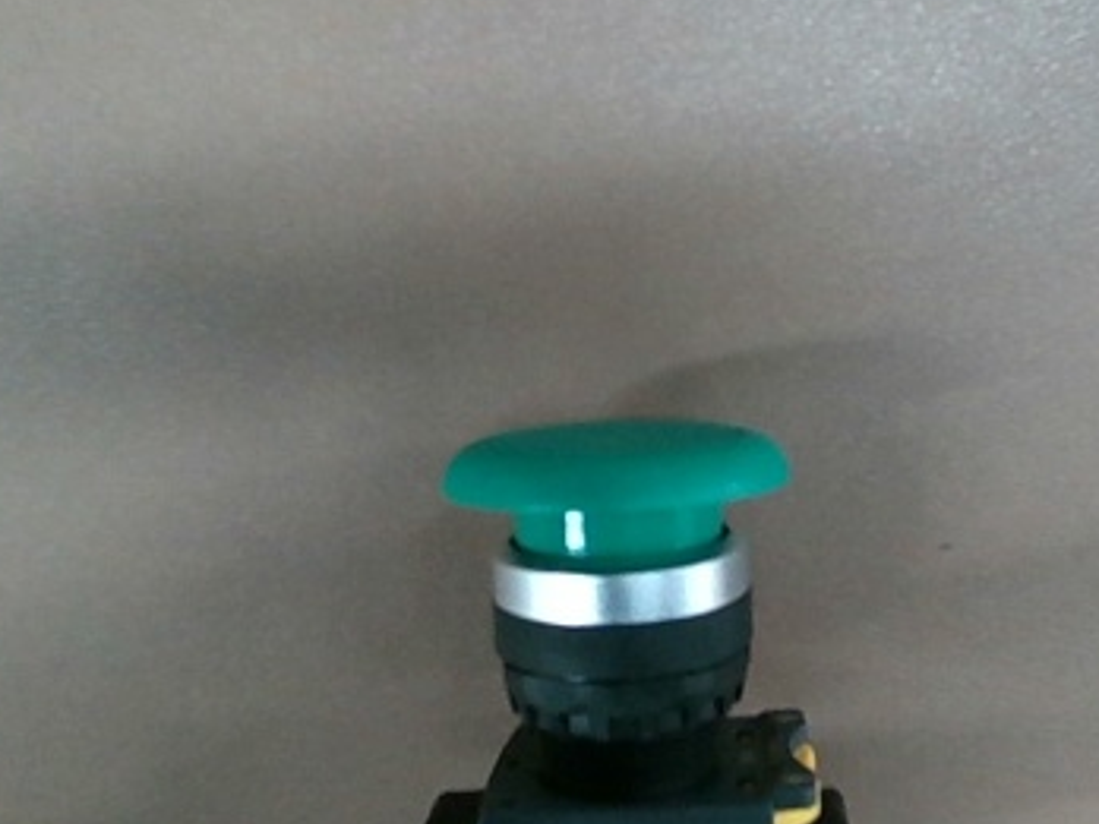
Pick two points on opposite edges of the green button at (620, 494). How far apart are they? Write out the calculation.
Actual span: about 3.4 cm
Edge pixels: (446, 494), (759, 494)
Span in pixels = 759 - 446 = 313 px
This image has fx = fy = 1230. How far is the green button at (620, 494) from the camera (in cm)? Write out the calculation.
Distance = focal length * actual span / span in pixels = 1230 * 3.4 / 313 = 13.4 cm
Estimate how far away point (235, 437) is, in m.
0.16
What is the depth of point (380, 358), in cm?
15.9
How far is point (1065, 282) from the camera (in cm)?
15.9
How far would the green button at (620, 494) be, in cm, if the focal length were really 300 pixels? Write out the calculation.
Distance = focal length * actual span / span in pixels = 300 * 3.4 / 313 = 3.3 cm
